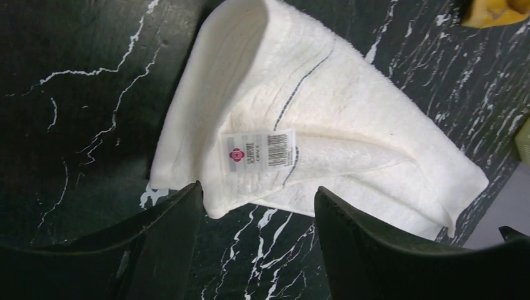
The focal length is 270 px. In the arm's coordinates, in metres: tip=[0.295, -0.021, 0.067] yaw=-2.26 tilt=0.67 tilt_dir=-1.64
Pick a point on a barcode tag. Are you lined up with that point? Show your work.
Barcode tag: at (258, 152)
Spot straight below the gripper: (227, 158)
Gap right in the image ≈ 0.019 m
Gap up in the image ≈ 0.002 m
Image right, in the arm's axes = (cos(yaw), sin(yaw)) = (cos(-2.26), sin(-2.26)) = (-0.636, -0.772)
Image up, in the arm's axes = (-sin(yaw), cos(yaw)) = (0.772, -0.636)
Move = gap right × image right + gap up × image up = 0.019 × (-0.636, -0.772) + 0.002 × (0.772, -0.636) = (-0.011, -0.016) m
Target = tip + move = (0.295, -0.021) + (-0.011, -0.016) = (0.284, -0.037) m
Distance to move = √((-0.011)² + (-0.016)²) = 0.019 m
Lined up (within 0.02 m)? 0.019 < 0.02, so yes
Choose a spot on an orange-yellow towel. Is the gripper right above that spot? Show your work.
Orange-yellow towel: at (509, 14)
Spot straight below the gripper: (227, 158)
Gap right in the image ≈ 0.306 m
Gap up in the image ≈ 0.078 m
Image right, in the arm's axes = (cos(yaw), sin(yaw)) = (cos(-2.26), sin(-2.26)) = (-0.636, -0.772)
Image up, in the arm's axes = (-sin(yaw), cos(yaw)) = (0.772, -0.636)
Move = gap right × image right + gap up × image up = 0.306 × (-0.636, -0.772) + 0.078 × (0.772, -0.636) = (-0.134, -0.286) m
Target = tip + move = (0.295, -0.021) + (-0.134, -0.286) = (0.161, -0.307) m
Distance to move = √((-0.134)² + (-0.286)²) = 0.316 m
Lined up (within 0.02 m)? 0.316 ≥ 0.02, so no
